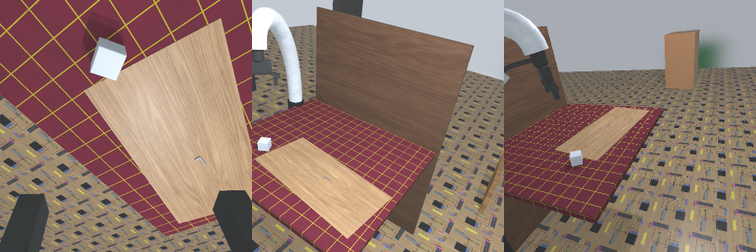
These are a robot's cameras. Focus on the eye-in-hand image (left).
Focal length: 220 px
Input: Please find the distance between the hex key and the gripper's fingertips.
Output: 43.3 cm
Input: Work out how far left or right the block is from the claw.
Output: 1.2 cm to the left
Input: Robot self-check: advance 60 cm in gripper direction; still short of the block? (yes/no)
Output: No
